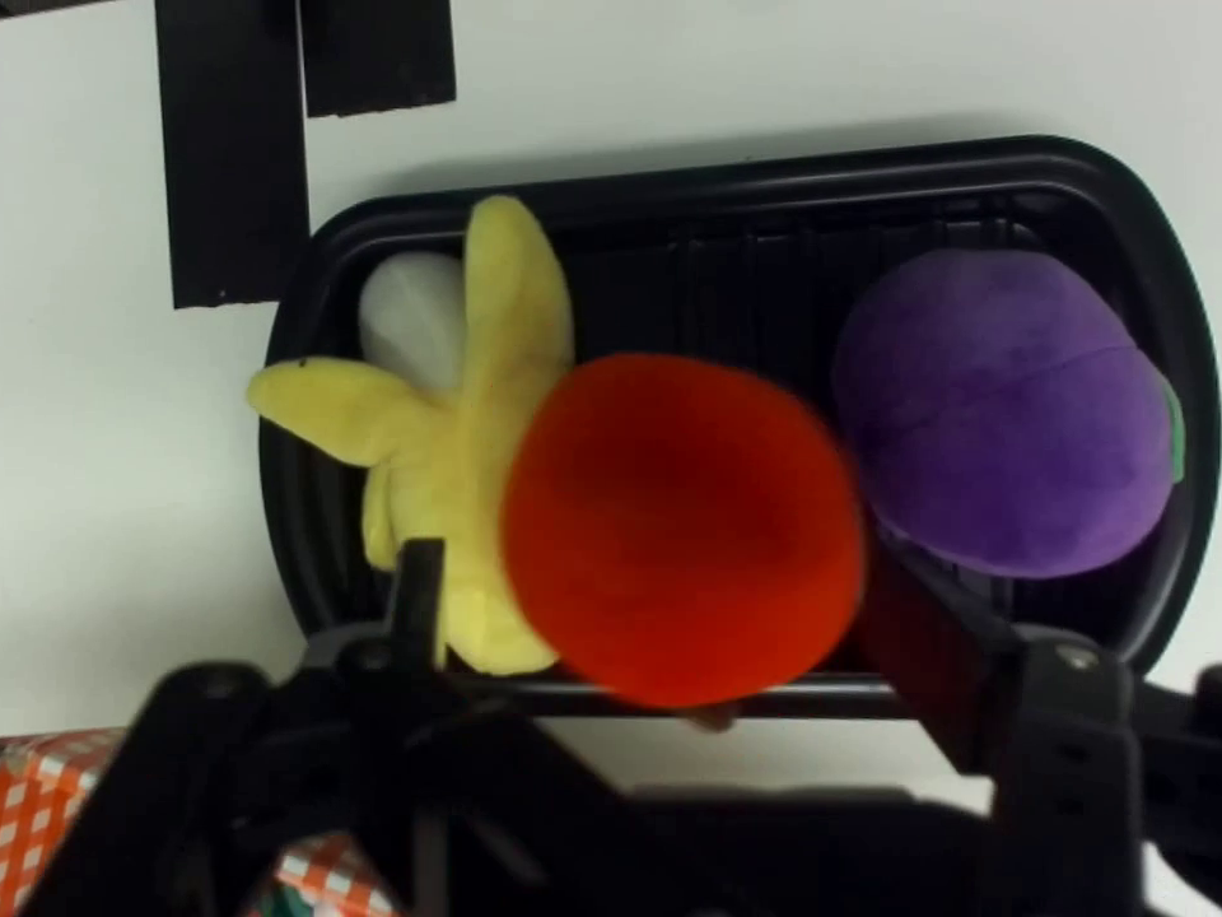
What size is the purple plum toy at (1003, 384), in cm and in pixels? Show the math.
Physical size ≈ 7.1 cm
Opposite edges: (1003, 250), (1003, 576)
Apparent size = 576 − 250 = 326 px
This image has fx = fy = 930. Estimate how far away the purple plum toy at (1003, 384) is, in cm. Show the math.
Depth = focal length × physical size / apparent size = 930 × 7.1 / 326 = 20.3 cm
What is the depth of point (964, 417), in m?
0.193
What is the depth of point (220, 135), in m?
0.309
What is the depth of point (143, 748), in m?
0.101
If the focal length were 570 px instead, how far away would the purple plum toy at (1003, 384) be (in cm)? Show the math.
Depth = focal length × physical size / apparent size = 570 × 7.1 / 326 = 12.4 cm
